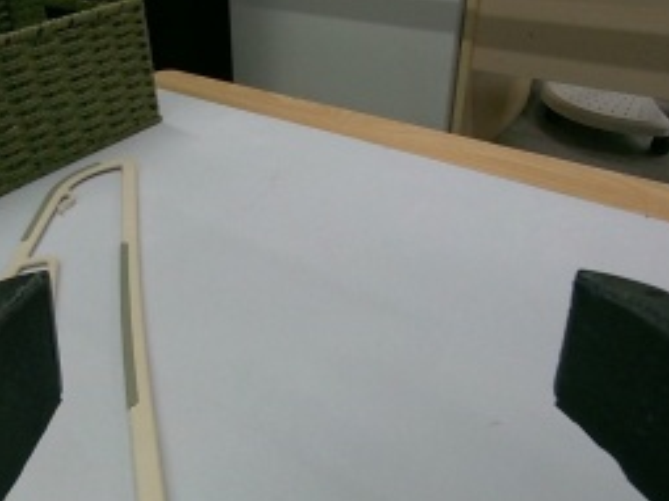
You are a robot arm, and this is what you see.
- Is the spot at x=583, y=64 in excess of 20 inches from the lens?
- Yes
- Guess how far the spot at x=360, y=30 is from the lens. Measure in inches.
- 61.8 inches
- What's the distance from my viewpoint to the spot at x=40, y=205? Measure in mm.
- 430 millimeters
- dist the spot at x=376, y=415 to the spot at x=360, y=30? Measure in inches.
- 57.5 inches
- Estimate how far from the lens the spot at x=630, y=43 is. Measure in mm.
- 1305 millimeters
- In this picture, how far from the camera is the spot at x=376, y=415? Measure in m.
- 0.274 meters
